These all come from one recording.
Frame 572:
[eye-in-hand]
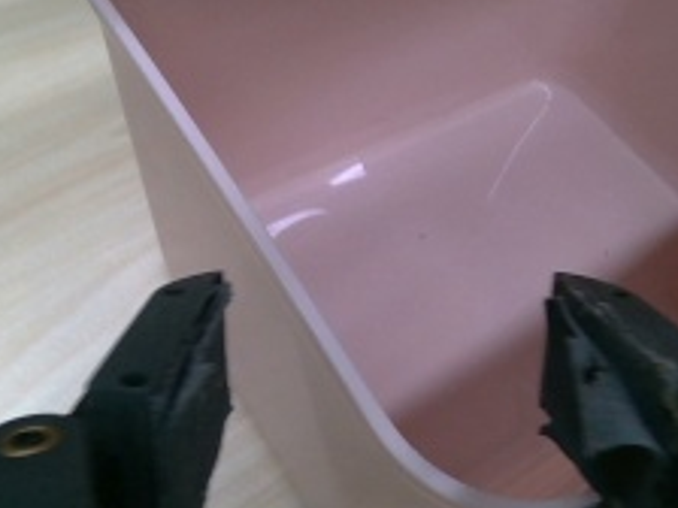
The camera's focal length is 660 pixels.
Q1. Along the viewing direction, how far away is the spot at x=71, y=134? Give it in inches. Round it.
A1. 11 inches

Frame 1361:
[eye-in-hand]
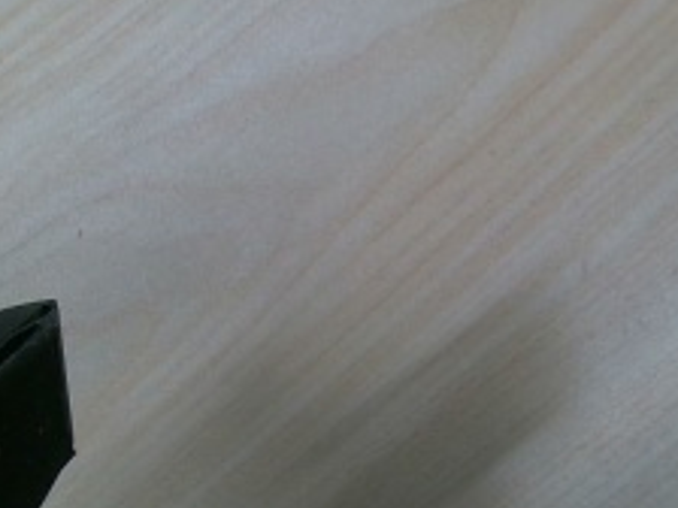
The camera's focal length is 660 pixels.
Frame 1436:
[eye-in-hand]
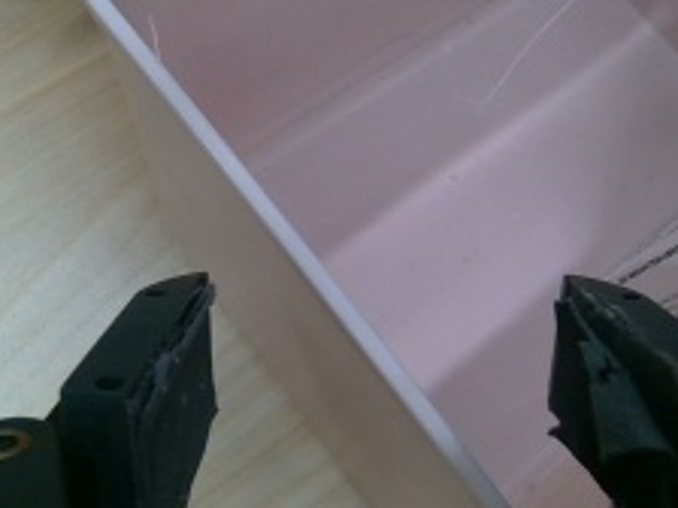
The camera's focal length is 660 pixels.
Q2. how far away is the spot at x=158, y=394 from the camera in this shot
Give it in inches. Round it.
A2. 3 inches

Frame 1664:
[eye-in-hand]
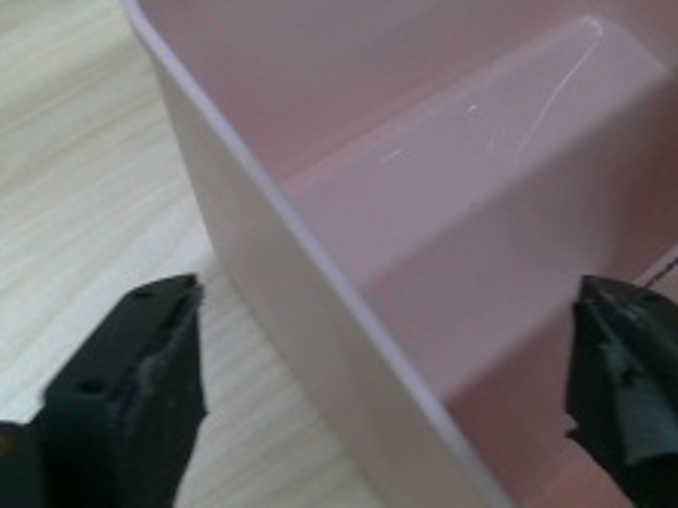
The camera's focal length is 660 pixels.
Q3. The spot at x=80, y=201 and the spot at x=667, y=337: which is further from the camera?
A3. the spot at x=80, y=201

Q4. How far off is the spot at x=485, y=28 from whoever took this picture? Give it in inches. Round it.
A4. 11 inches

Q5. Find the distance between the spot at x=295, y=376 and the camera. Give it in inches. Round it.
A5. 9 inches

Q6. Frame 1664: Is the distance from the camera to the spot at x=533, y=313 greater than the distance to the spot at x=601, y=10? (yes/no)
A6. no

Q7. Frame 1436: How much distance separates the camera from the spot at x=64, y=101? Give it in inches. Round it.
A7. 9 inches

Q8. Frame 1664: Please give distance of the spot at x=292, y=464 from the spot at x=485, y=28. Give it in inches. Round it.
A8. 8 inches

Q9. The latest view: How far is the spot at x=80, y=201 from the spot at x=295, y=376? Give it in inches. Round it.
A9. 4 inches

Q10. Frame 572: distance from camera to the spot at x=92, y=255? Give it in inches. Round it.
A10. 10 inches

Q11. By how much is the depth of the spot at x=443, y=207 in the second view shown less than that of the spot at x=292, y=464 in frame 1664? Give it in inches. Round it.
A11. 3 inches

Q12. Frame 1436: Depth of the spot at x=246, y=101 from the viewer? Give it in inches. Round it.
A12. 9 inches

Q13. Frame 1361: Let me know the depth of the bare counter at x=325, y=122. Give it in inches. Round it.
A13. 5 inches

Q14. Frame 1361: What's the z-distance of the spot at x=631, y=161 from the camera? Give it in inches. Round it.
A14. 5 inches

